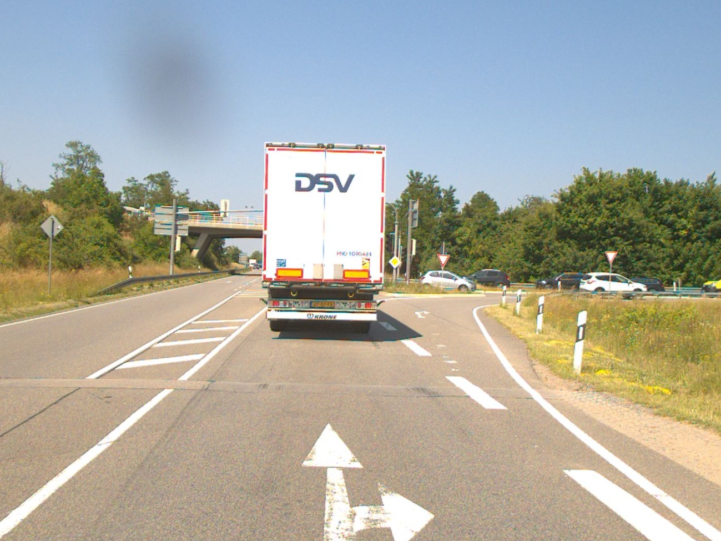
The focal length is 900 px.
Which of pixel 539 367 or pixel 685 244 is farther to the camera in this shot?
pixel 685 244

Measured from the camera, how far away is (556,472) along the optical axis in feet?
22.9

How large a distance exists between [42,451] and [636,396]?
7.22 m

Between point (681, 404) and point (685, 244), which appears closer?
point (681, 404)

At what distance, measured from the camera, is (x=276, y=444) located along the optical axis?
7721 mm

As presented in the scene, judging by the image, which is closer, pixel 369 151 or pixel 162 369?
pixel 162 369

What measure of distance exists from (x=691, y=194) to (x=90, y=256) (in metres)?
51.1

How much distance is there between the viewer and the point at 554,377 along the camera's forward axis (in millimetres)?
13938

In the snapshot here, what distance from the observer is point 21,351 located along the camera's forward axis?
15283 mm

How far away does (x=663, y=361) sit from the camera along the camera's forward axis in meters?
15.6

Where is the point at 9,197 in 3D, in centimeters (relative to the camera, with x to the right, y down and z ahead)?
(-2352, -464, 5932)

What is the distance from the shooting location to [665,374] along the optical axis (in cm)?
1412

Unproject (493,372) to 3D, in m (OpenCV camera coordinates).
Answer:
(2.02, 1.48, 13.70)

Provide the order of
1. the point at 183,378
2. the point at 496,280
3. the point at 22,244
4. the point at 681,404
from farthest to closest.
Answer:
the point at 496,280, the point at 22,244, the point at 183,378, the point at 681,404

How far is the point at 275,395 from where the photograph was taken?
34.4ft

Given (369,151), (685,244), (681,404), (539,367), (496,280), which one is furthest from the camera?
(685,244)

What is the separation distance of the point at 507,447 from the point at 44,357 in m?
9.09

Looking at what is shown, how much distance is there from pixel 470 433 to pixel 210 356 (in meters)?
7.35

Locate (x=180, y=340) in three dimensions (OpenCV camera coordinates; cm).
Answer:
(-364, 134, 1804)

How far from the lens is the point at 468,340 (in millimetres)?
20061

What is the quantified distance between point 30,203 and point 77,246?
6547mm

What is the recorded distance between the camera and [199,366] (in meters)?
13.5

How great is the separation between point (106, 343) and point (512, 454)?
11.2m
